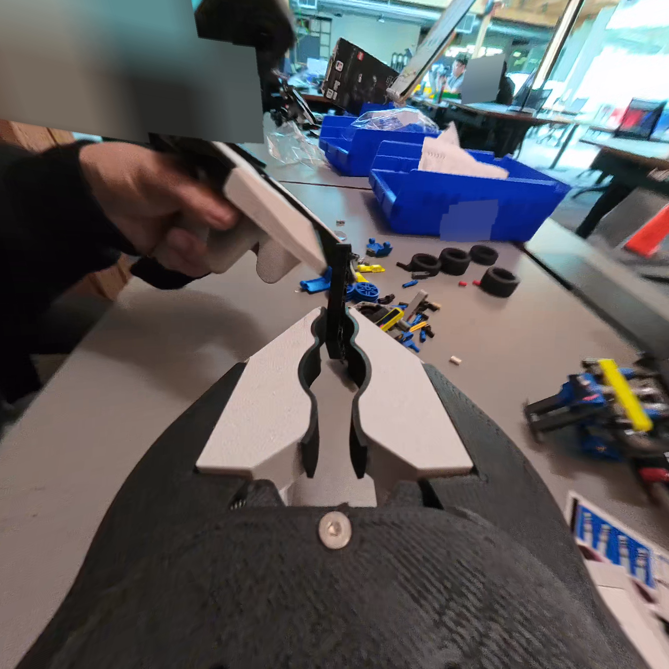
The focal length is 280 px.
* **range to the surface at (172, 184) (cm):** 15.3
* **distance camera to the surface at (177, 425) (cm):** 7.3
* **the surface at (415, 469) to the surface at (414, 59) dist (cm):** 154.7
* **measured depth of the surface at (414, 59) (cm):** 110.0
* **depth to the surface at (357, 162) (cm):** 69.7
